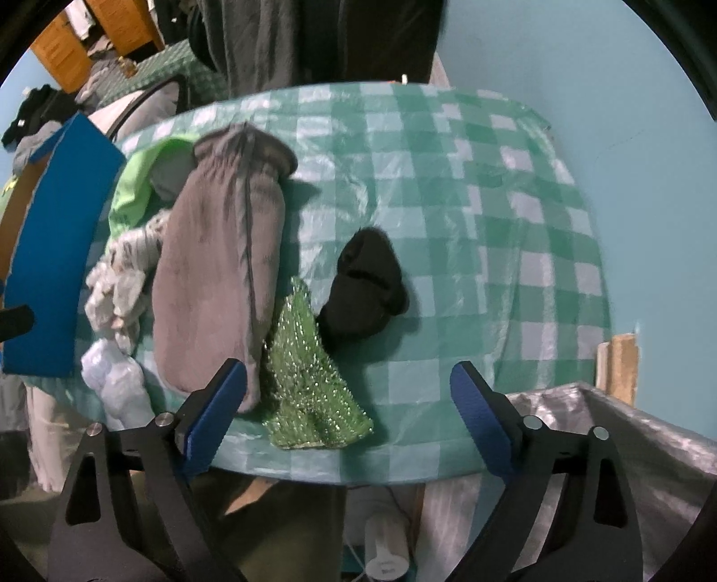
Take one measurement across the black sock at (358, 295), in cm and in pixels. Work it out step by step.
Real size ~ 5.6 cm
Edges: (342, 249), (373, 335)
Size in pixels = sqrt((373 - 342)**2 + (335 - 249)**2) = 91 px
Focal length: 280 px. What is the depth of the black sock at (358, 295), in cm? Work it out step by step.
Depth = focal length * real size / size in pixels = 280 * 5.6 / 91 = 17.2 cm
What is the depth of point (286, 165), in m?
0.196
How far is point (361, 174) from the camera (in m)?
0.221
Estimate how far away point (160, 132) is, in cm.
26.2
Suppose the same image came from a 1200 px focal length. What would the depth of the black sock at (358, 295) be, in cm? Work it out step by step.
Depth = focal length * real size / size in pixels = 1200 * 5.6 / 91 = 73.8 cm
